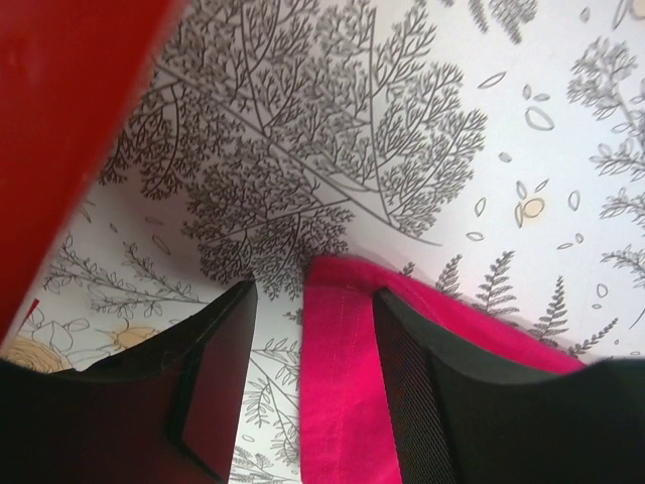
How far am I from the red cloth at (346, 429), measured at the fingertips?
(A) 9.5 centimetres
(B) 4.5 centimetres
A
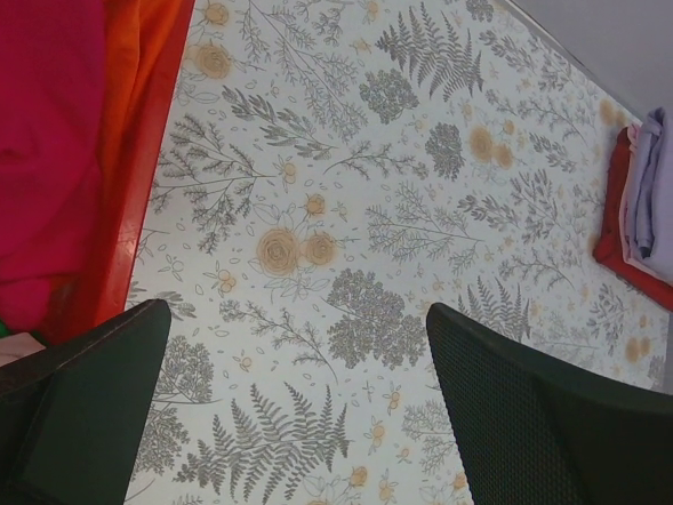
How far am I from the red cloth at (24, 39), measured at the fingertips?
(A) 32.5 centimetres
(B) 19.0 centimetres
B
